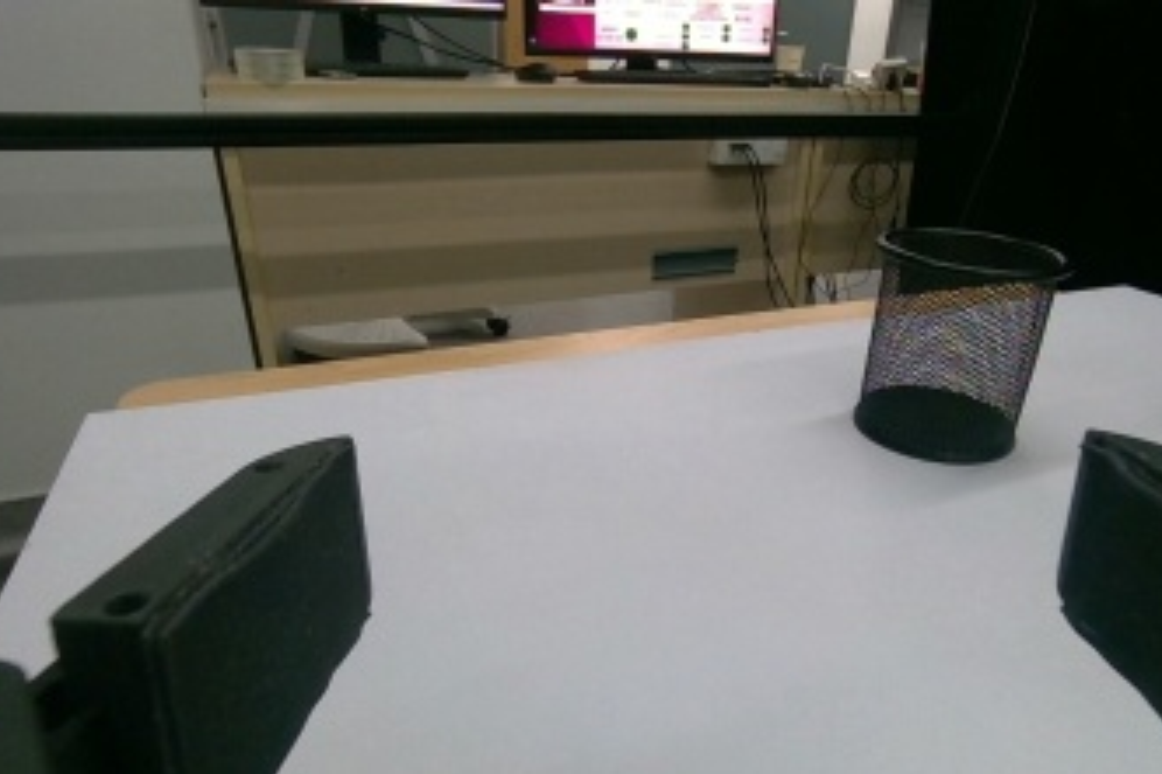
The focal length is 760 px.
The span of the cup at (971,281) from edge to edge is 7.4 cm.
